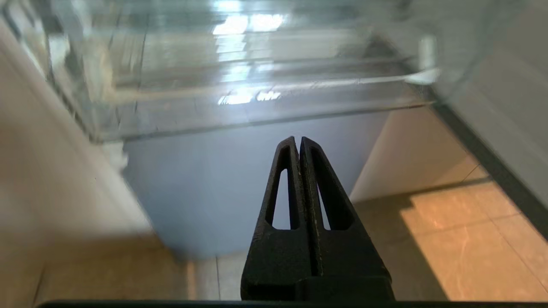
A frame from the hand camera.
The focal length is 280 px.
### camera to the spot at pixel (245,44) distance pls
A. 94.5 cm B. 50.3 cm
B

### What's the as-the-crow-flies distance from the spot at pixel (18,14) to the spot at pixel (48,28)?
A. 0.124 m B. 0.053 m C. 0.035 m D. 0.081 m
C

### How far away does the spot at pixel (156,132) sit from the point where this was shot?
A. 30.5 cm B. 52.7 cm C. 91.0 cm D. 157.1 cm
B

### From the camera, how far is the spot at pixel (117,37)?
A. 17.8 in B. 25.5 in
A

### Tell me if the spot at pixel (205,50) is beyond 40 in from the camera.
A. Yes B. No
B

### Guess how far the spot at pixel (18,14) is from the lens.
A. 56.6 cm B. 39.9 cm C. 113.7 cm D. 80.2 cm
B

